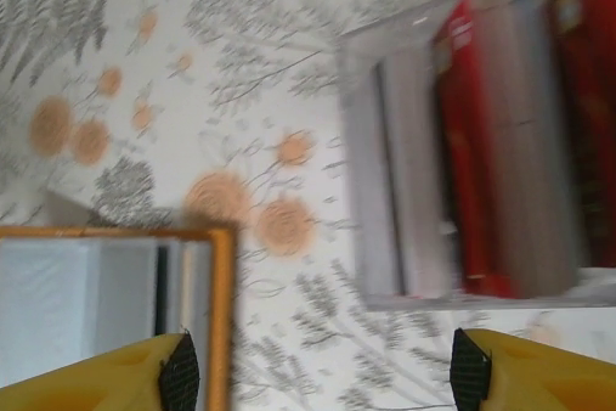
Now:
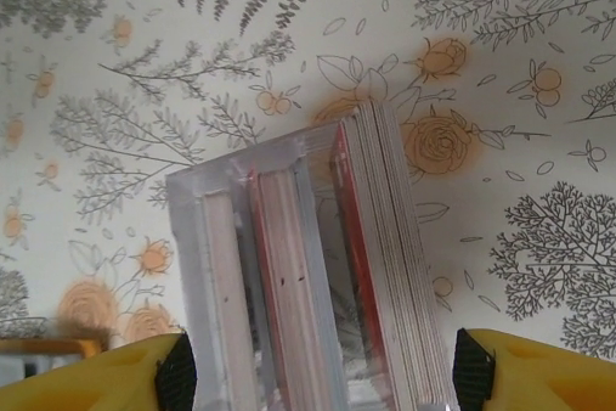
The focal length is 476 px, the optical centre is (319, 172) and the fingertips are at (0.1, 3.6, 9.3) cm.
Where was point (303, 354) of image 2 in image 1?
[523, 209]
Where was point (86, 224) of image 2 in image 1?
[219, 115]
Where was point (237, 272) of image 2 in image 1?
[427, 133]
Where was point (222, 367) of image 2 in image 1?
[405, 235]
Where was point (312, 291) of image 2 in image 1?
[541, 135]
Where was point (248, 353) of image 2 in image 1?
[435, 221]
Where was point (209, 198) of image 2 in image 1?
[396, 55]
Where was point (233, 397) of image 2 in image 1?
[417, 266]
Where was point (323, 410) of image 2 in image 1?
[548, 270]
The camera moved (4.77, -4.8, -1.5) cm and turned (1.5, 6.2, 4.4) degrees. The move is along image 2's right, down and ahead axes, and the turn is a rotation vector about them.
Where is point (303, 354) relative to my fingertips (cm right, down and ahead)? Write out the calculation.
In image 1: (523, 209)
Lens distortion: small
With the camera's turn undone = (523, 209) rotated by (-1.5, -6.2, -4.4) degrees = (467, 207)
Shift in x = 467 - 303 = 164 px
Pixels from centre = 467 - 319 = 148 px
Depth = (focal length · move right - pixels from centre · move ahead) / shift = (476 · 4.77 - 148 · (-1.5)) / 164 = (2270.52 - (-222)) / 164 = 2492.52 / 164 = 15.2 cm
Right of the camera = (x - centre x) · depth / focal length = (303 - 319) · 15.2 / 476 = -0.5 cm
Down from the camera = (y - centre y) · depth / focal length = (354 - 172) · 15.2 / 476 = 5.8 cm
Offset = (right, down, depth) - fingertips = (-0.5, 5.8, 15.2) - (0.1, 3.6, 9.3) = (-0.6, 2.2, 5.9) cm
Is that point where the fingertips would close? no
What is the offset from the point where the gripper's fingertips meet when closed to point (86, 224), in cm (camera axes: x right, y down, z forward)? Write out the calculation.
In image 1: (219, 115)
Lens distortion: small
With the camera's turn undone = (219, 115) rotated by (-1.5, -6.2, -4.4) degrees = (160, 136)
Shift in y = 136 - 224 = -88 px
Pixels from centre = 136 - 172 = -36 px
Depth = (focal length · move down - pixels from centre · move ahead) / shift = (476 · (-4.8) - (-36) · (-1.5)) / (-88) = (-2284.8 - 54) / (-88) = -2338.8 / (-88) = 26.6 cm
Right of the camera = (x - centre x) · depth / focal length = (86 - 319) · 26.6 / 476 = -13.0 cm
Down from the camera = (y - centre y) · depth / focal length = (224 - 172) · 26.6 / 476 = 2.9 cm
Offset = (right, down, depth) - fingertips = (-13.0, 2.9, 26.6) - (0.1, 3.6, 9.3) = (-13.1, -0.7, 17.3) cm
Is that point where the fingertips would close? no
